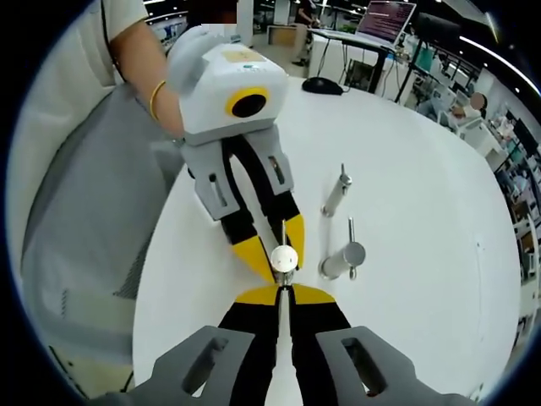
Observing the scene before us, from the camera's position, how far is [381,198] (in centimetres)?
23.2

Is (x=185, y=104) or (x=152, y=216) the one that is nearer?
(x=185, y=104)

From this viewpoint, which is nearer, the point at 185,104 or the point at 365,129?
the point at 185,104

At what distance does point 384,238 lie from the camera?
0.201m

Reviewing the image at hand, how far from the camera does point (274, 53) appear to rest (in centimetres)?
304.8

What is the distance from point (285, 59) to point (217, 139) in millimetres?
3959

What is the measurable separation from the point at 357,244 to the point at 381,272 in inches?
3.68

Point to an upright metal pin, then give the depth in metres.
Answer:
(285, 258), 0.120 metres

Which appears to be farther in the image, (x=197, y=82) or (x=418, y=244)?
(x=418, y=244)

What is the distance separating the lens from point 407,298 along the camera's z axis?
6.30 inches

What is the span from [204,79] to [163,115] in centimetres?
9.6

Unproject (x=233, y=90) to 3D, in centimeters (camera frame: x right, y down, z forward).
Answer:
(-2.5, -6.3, 8.1)

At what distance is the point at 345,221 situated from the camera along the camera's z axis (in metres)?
0.211

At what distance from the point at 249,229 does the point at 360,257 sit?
0.087 meters

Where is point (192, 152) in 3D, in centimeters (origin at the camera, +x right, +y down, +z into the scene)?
(-6.6, -4.0, 12.0)

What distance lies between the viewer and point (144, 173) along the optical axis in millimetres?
213

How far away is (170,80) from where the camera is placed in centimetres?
8.2

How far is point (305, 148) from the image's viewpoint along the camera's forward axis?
10.70 inches
